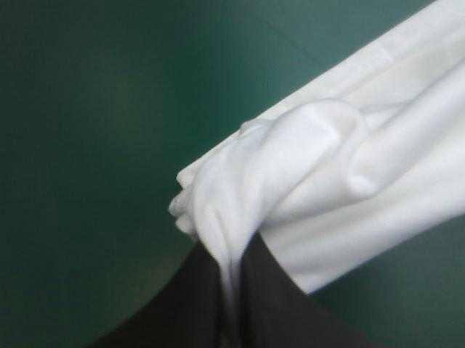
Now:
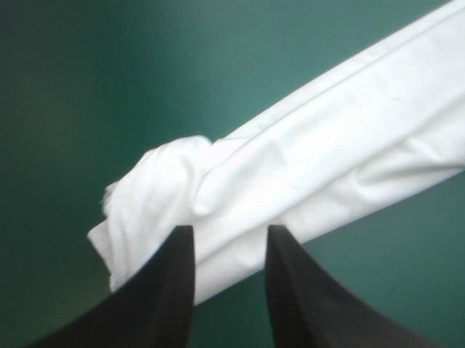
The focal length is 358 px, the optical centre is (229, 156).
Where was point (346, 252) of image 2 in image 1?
out of view
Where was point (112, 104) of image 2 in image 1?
[193, 34]
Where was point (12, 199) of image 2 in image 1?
[86, 145]
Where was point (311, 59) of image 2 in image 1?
out of view
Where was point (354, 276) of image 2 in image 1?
out of view
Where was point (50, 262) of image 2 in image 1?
[126, 216]
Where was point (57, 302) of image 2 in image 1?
[133, 262]
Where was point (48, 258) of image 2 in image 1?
[124, 211]
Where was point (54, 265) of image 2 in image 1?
[130, 220]
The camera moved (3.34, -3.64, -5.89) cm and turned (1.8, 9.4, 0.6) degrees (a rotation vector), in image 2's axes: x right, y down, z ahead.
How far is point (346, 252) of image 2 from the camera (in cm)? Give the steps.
In image 1: out of view, so can't triangulate
Depth ≈ 28.9 cm
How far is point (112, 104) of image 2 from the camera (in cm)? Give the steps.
In image 1: (193, 34)
Lens distortion: small
Corrected for the turn = (193, 34) rotated by (-1.8, -9.4, -0.6) degrees = (132, 44)
Disparity in y = 44 - 104 = -60 px
Pixels from centre = 44 - 156 = -112 px
Depth = (focal length · move down - pixels from centre · move ahead) / disparity = (358 · (-3.64) - (-112) · (-5.89)) / (-60) = (-1303.12 - 659.68) / (-60) = -1962.8 / (-60) = 32.7 cm
